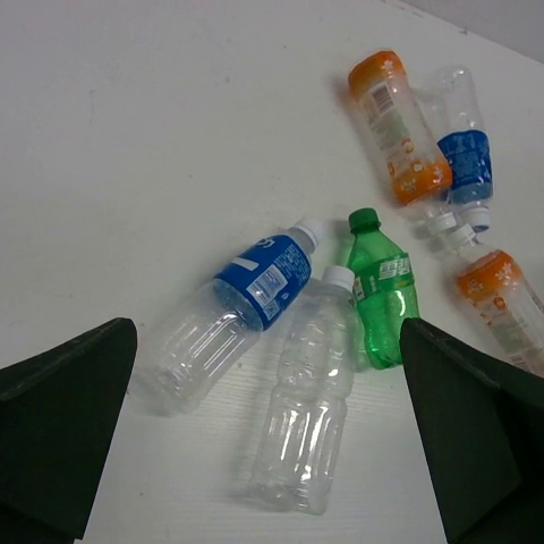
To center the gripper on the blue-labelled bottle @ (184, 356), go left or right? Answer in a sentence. Compared with the jaws, the blue-labelled bottle @ (184, 356) is off to the left.
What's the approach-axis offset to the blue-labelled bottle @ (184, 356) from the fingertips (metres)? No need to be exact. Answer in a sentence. Along the tool axis, the blue-labelled bottle @ (184, 356) sits beyond the tool tip by 0.10 metres.
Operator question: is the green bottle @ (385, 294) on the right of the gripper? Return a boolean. True
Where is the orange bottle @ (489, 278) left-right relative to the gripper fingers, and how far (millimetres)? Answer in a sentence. The side offset from the fingertips to the orange bottle @ (489, 278) works out to 219 millimetres to the right.
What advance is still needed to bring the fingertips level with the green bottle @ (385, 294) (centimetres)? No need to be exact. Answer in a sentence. The forward offset of the green bottle @ (385, 294) from the gripper's fingertips along the tool axis is 16 centimetres.
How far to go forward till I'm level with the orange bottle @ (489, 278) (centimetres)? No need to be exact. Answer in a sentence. The along-axis distance from the fingertips to the orange bottle @ (489, 278) works out to 21 centimetres.
